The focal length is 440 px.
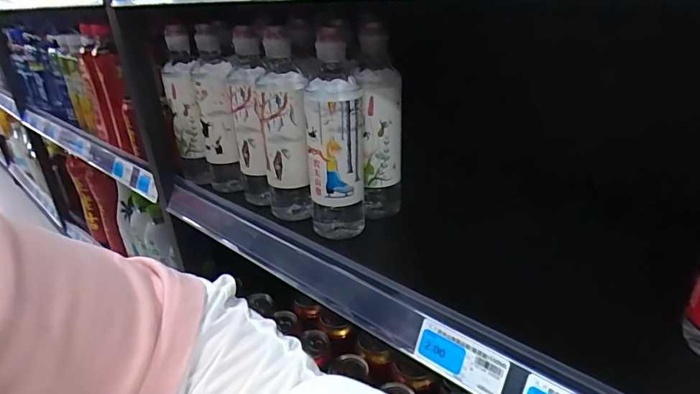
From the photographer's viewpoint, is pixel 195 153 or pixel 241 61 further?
pixel 195 153

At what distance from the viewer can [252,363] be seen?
236mm

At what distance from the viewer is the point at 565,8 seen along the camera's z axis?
13.29 inches

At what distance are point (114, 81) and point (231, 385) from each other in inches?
23.52

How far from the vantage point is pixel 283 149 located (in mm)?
500

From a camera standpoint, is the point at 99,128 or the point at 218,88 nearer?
the point at 218,88

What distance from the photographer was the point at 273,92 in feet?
1.533

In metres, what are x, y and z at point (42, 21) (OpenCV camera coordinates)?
(-0.568, -0.324, 0.811)

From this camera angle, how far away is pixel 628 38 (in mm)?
382

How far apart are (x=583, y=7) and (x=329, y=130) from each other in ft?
0.794

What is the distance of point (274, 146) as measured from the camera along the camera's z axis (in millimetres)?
504

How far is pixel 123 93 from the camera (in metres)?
0.651

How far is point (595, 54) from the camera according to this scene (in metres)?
0.392

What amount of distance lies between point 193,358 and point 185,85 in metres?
0.409

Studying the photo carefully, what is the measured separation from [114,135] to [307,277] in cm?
46.2

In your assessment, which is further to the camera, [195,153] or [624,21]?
[195,153]

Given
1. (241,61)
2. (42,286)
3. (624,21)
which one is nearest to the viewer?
(42,286)

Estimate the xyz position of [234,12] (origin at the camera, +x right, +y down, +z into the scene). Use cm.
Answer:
(-10.8, -17.3, 41.1)

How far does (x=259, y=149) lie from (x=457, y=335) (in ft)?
1.027

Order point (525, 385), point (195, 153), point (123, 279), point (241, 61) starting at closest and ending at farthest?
point (123, 279) < point (525, 385) < point (241, 61) < point (195, 153)

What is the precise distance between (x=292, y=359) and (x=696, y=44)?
43.3 cm

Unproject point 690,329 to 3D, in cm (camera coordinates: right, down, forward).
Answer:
(27.1, 10.5, 34.9)

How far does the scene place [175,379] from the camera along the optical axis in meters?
0.231
